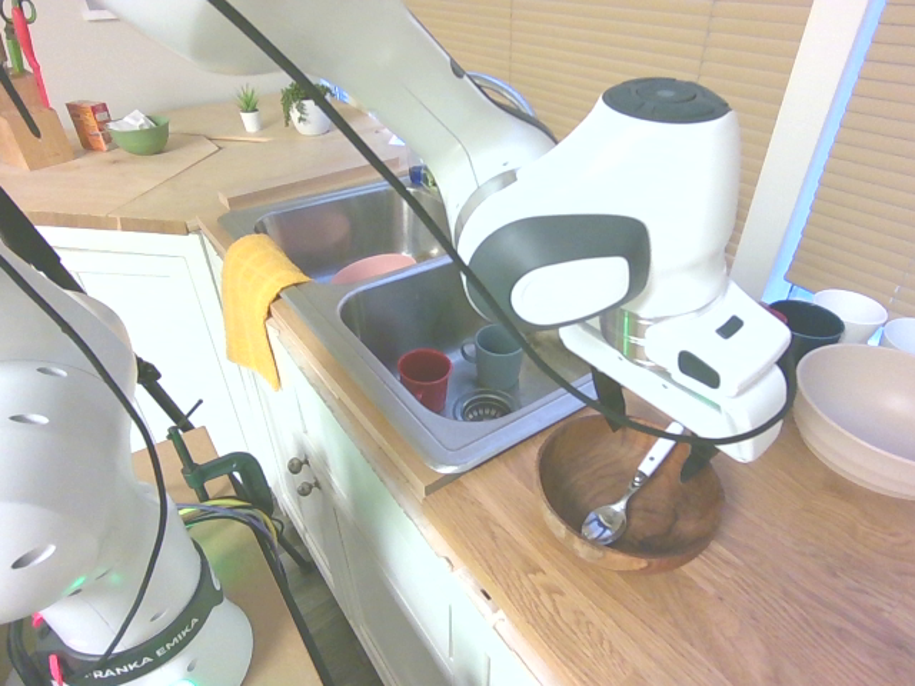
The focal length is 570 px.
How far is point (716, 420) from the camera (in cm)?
40.8
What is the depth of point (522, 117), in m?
0.41
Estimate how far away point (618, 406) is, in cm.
55.1
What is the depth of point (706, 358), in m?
0.36
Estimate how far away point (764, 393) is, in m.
0.38
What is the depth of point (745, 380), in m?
0.36
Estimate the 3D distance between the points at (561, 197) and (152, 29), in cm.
20.7
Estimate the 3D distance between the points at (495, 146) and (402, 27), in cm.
9.1
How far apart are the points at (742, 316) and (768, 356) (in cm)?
3.2
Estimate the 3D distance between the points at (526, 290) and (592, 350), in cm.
19.2
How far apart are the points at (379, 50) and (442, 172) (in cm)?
9.5
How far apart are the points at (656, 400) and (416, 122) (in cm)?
28.2
